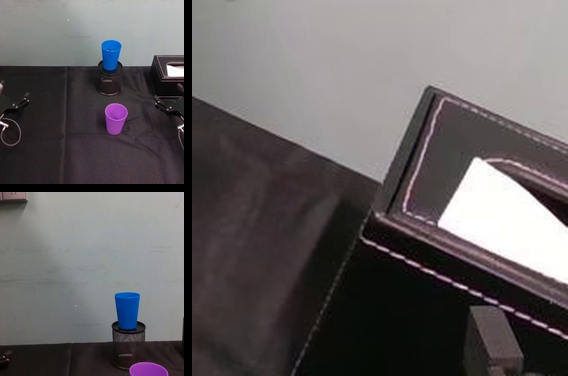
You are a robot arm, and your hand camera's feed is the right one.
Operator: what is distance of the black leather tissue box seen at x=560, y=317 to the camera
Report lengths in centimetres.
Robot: Somewhere near 23.3 centimetres.
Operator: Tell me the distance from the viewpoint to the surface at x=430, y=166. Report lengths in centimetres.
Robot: The surface at x=430, y=166 sits about 27.7 centimetres away.
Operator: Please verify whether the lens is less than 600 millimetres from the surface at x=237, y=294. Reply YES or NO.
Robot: YES.
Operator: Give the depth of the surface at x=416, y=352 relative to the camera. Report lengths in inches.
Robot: Looks like 10.0 inches.
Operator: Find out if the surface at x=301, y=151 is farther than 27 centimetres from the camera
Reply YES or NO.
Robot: YES.
